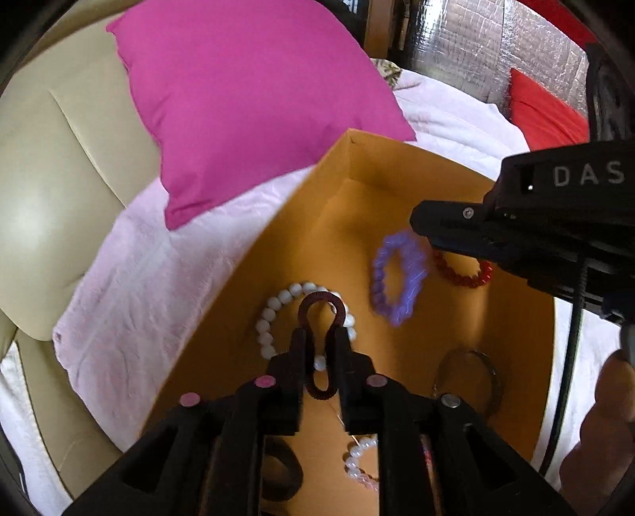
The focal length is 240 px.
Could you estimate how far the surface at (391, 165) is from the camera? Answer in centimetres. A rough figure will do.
approx. 21 cm
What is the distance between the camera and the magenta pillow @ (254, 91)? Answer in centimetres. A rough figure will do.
approx. 18 cm
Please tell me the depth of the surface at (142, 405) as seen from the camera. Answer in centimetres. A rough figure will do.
approx. 14 cm
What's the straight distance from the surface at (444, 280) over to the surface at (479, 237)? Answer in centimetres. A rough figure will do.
approx. 10 cm
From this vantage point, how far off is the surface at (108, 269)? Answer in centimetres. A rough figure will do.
approx. 19 cm
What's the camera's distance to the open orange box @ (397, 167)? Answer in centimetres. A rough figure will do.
approx. 21 cm
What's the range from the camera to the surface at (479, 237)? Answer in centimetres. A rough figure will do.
approx. 9 cm
